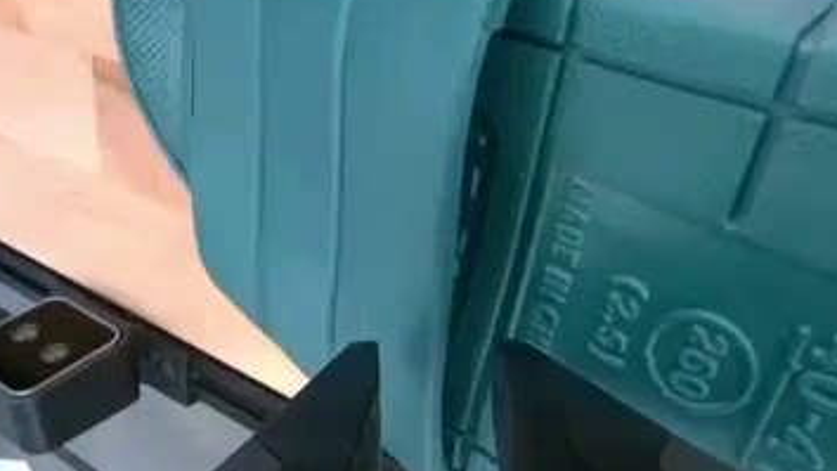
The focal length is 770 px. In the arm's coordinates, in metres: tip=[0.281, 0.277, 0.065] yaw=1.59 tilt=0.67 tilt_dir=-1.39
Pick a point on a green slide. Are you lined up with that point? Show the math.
Green slide: pixel (443, 370)
Where the gripper would land if lowered vertically: (464, 357)
Offset right in the picture ~ -0.005 m
Offset up in the picture ~ -0.007 m
Picture right, in the arm's axes = (cos(yaw), sin(yaw)) = (cos(1.59), sin(1.59)) = (-0.019, 1.000)
Picture up, in the arm's axes = (-sin(yaw), cos(yaw)) = (-1.000, -0.019)
Move = offset right * picture right + offset up * picture up = -0.005 * (-0.019, 1.000) + (-0.007) * (-1.000, -0.019) = (0.007, -0.005) m
New position = tip + move = (0.281, 0.277) + (0.007, -0.005) = (0.288, 0.272) m
Distance to move = sqrt(0.007**2 + (-0.005)**2) = 0.009 m
Lined up (within 0.02 m)? 0.009 < 0.02, so yes
